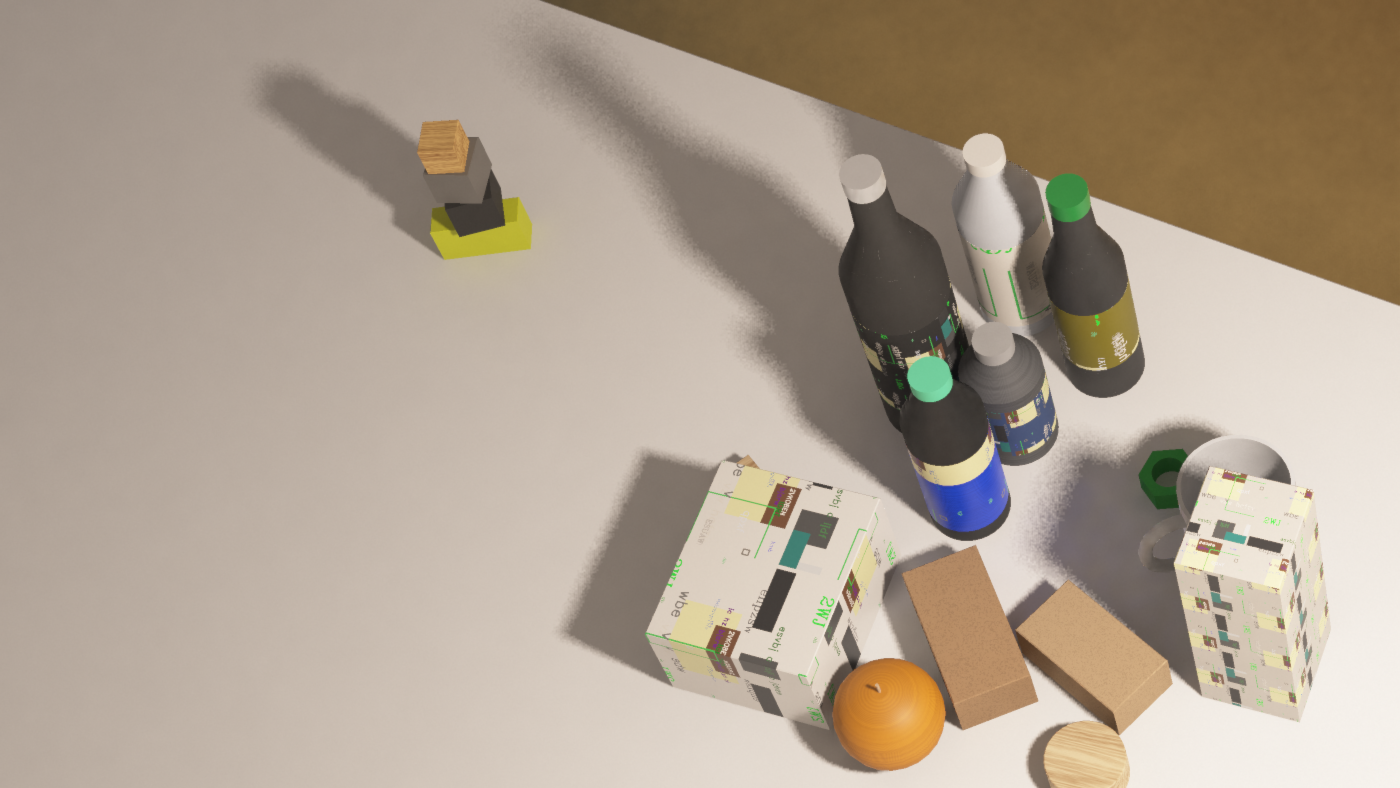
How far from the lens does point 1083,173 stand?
342.1cm

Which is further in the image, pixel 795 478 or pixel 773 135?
pixel 773 135

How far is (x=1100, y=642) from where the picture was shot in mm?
2137

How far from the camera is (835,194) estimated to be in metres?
2.45

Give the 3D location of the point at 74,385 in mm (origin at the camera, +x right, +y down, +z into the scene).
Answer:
(-525, -7, 2527)

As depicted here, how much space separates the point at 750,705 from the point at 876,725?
0.13 m

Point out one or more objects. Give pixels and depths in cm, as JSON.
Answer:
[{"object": "cube", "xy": [443, 147], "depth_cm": 237.4}, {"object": "block", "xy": [486, 239], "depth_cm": 247.9}]

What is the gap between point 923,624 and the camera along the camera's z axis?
217.2 cm

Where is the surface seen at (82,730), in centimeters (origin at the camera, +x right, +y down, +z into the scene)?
(-48.1, 26.2, 234.4)

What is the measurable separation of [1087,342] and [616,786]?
47.7 centimetres

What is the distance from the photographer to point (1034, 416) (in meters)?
2.23

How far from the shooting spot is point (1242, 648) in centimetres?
204.4

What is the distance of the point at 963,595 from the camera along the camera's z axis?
217.7cm

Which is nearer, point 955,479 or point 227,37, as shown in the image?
point 955,479

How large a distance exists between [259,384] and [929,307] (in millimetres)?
619

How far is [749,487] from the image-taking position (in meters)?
2.21

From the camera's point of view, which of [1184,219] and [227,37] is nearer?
[227,37]

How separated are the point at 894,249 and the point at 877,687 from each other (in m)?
0.31
